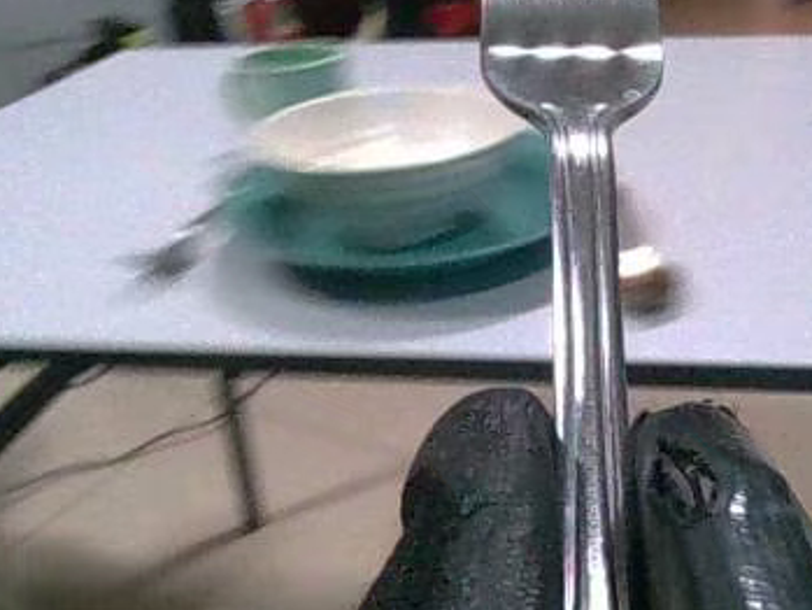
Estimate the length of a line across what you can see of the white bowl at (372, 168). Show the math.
Real size ≈ 11.9 cm
Opposite edges: (266, 168), (499, 168)
Apparent size = 499 - 266 = 233 px
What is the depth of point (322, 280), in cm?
51.3
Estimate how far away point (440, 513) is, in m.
0.07
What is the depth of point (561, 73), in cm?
12.4
